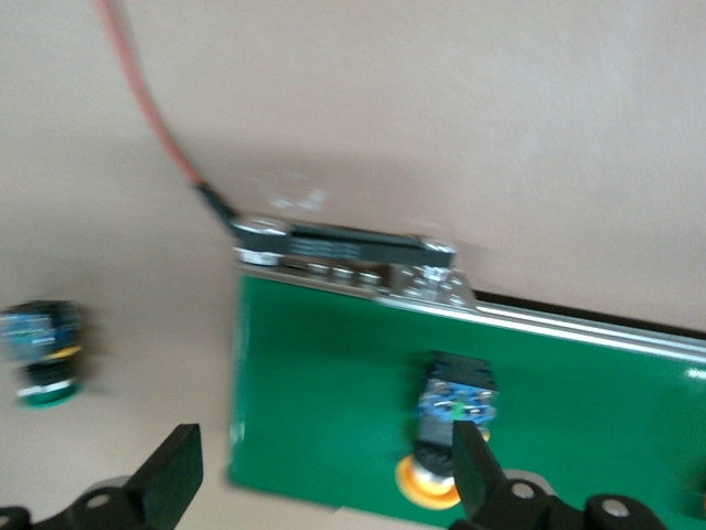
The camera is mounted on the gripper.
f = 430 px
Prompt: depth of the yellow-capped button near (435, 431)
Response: The z-distance from the camera to the yellow-capped button near (435, 431) is 24.0 centimeters.

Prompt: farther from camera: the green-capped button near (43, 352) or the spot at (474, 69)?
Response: Looking at the green-capped button near (43, 352) and the spot at (474, 69), the one further back is the green-capped button near (43, 352).

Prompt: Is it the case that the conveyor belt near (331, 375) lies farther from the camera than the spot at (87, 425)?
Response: nope

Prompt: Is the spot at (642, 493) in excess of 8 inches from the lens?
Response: yep

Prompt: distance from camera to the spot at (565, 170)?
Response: From the lens, the spot at (565, 170) is about 26.5 centimeters away.

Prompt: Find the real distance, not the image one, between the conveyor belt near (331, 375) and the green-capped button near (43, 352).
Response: The 3D distance between the conveyor belt near (331, 375) and the green-capped button near (43, 352) comes to 22.7 centimeters.

